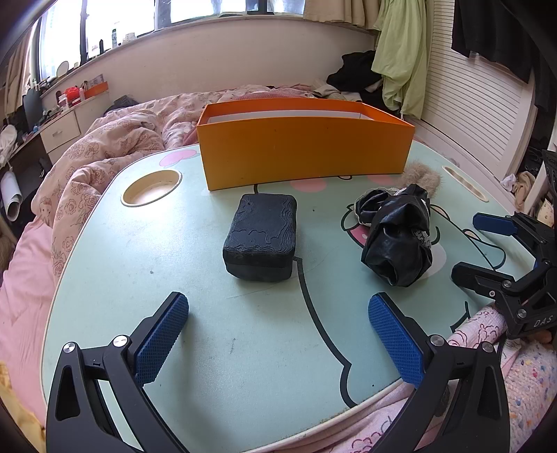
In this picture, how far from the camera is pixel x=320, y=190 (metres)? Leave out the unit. 0.200
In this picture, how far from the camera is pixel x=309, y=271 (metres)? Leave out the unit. 0.137
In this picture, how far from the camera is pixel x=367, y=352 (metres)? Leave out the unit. 0.097
